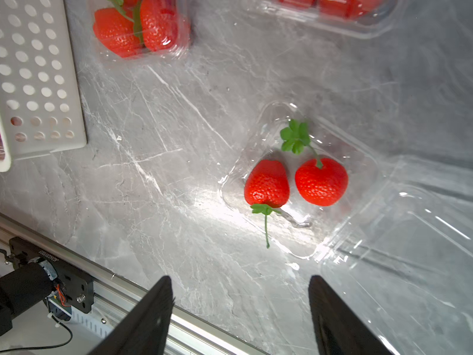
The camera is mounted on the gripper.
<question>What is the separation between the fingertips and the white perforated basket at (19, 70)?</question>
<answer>About 281 mm.</answer>
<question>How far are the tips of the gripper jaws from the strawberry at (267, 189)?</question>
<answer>About 82 mm.</answer>
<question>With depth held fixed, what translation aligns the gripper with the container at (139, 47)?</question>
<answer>92 mm to the left, 102 mm up.</answer>
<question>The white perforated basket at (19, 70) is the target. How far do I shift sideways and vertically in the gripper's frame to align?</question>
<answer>220 mm to the left, 85 mm up.</answer>
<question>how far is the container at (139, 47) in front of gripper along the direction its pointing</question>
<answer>About 141 mm.</answer>
